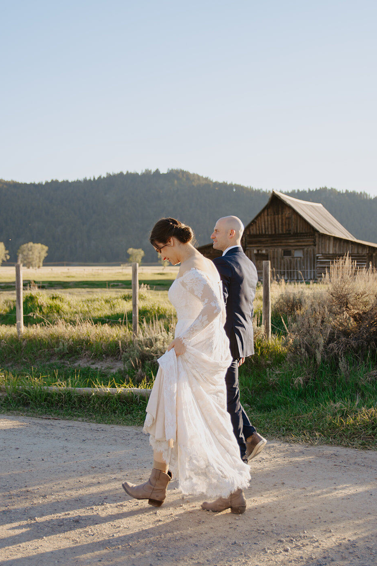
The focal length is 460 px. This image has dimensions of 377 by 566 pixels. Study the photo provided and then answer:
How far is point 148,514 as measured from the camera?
335 cm

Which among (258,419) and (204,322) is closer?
(204,322)

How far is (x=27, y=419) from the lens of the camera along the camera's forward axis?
5897 mm

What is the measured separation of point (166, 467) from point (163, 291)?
22478 millimetres

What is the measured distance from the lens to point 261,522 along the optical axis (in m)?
3.17

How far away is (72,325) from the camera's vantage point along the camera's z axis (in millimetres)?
10391

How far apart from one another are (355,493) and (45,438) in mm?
3271

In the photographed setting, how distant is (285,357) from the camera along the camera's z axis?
7437mm

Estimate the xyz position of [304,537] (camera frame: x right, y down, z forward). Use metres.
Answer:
(0.75, 1.65, 2.95)

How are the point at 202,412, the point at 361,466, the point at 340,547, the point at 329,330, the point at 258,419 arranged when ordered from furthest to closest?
the point at 329,330
the point at 258,419
the point at 361,466
the point at 202,412
the point at 340,547

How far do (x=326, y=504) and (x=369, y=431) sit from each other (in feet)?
5.63

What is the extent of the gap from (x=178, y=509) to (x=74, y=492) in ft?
2.87

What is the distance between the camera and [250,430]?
4.14 metres

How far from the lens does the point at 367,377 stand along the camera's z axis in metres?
6.41

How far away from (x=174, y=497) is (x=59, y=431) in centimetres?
223

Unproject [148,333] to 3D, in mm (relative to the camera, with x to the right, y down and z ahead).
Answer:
(-745, 955, 8593)

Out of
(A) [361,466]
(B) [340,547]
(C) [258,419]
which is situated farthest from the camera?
(C) [258,419]

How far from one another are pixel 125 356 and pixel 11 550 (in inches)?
210

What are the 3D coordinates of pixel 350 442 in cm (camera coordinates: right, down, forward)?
(169, 167, 477)

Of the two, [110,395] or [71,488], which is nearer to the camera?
[71,488]

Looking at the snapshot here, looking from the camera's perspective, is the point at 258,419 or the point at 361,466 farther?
the point at 258,419

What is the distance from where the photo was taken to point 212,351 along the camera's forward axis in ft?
11.1

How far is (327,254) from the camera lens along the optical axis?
33.8 metres
